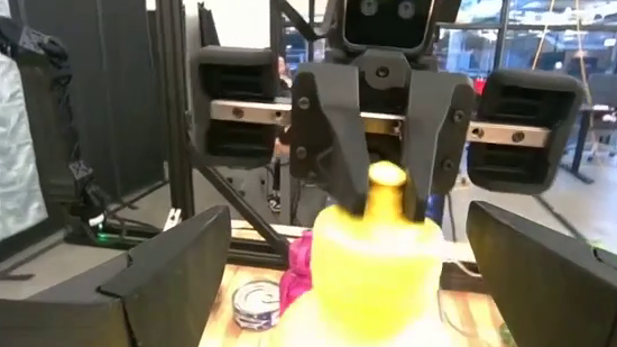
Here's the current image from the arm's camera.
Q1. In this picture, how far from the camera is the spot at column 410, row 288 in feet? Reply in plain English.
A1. Estimated at 0.4 feet.

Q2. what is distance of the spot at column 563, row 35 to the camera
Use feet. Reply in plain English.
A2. 12.4 feet from the camera.

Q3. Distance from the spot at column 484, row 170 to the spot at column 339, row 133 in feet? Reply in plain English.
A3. 0.3 feet or so.

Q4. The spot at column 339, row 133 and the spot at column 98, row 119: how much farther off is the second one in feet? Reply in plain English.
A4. Looks like 8.7 feet.

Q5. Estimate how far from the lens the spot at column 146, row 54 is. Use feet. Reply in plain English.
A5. Close to 10.6 feet.

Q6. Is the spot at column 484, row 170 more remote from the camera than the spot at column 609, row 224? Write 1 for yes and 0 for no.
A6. 0

